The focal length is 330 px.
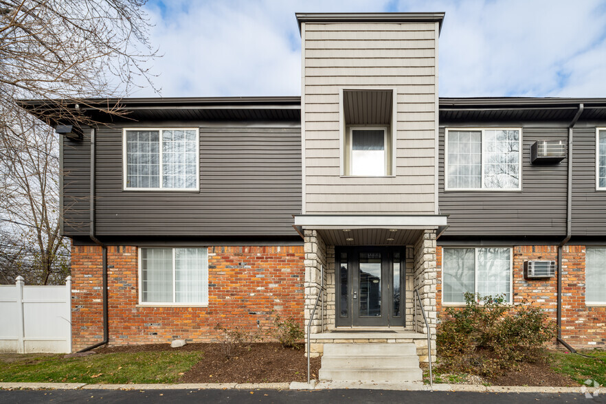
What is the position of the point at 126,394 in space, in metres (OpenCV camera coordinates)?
(-2.83, 3.07, 5.27)

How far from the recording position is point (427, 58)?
650 centimetres

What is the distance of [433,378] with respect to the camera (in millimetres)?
5602

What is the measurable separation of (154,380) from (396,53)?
7532 mm

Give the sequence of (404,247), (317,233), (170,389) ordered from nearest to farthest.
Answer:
1. (170,389)
2. (317,233)
3. (404,247)

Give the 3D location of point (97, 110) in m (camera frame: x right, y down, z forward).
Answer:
(-4.95, -2.20, 7.96)

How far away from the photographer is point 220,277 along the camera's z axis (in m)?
8.12

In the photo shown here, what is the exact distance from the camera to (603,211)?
7.79m

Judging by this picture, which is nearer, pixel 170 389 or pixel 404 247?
pixel 170 389

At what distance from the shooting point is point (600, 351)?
296 inches

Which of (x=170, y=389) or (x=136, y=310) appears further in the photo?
(x=136, y=310)

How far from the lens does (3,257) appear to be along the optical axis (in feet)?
37.3

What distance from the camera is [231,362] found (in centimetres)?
641

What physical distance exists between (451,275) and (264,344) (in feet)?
15.9

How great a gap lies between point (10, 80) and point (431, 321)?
861cm

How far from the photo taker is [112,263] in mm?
8219

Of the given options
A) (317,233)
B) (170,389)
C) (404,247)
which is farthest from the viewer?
(404,247)

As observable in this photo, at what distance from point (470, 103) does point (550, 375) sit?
5.67 metres

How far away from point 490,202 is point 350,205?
390 cm

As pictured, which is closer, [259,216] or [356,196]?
[356,196]

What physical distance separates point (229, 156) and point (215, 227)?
1.77 m

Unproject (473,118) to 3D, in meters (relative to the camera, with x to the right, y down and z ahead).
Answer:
(4.15, -2.04, 8.05)

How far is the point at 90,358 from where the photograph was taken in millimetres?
7016
